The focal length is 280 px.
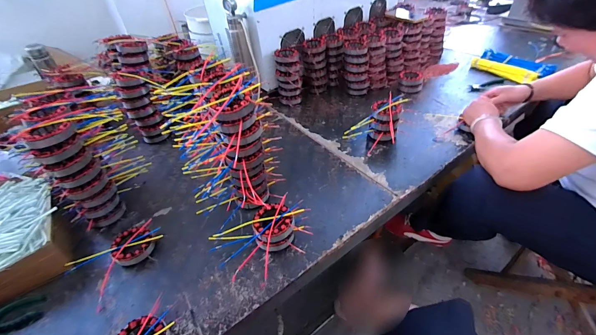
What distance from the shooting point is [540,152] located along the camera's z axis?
0.568m

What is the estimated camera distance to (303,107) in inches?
41.68

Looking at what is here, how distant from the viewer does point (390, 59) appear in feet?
3.579

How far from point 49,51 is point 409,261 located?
69.31 inches

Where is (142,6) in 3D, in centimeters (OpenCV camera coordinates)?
(-86.5, -89.7, 156.7)

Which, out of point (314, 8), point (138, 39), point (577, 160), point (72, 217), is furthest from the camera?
point (314, 8)

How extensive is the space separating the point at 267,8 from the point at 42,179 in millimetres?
790

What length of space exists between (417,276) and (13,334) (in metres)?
1.159

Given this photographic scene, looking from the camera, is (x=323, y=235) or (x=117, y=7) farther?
(x=117, y=7)

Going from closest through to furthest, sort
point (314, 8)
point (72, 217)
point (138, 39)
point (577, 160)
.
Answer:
1. point (577, 160)
2. point (72, 217)
3. point (138, 39)
4. point (314, 8)

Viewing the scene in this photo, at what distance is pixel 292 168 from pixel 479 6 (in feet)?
5.417

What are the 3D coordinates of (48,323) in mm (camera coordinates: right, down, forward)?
(-481, 300, 544)

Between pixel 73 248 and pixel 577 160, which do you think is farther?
pixel 73 248

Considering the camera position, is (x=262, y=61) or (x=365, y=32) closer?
(x=262, y=61)

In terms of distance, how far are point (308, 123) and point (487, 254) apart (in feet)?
2.914

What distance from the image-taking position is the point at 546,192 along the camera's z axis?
2.031 feet

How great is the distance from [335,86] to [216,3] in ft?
1.804

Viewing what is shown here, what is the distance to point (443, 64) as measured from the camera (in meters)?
1.191

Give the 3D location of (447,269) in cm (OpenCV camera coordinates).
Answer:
(58.7, 40.1, 111.8)

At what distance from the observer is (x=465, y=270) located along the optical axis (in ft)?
3.624

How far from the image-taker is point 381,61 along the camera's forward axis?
3.435 ft

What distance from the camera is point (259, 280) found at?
569mm

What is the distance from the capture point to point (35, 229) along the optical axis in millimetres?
618
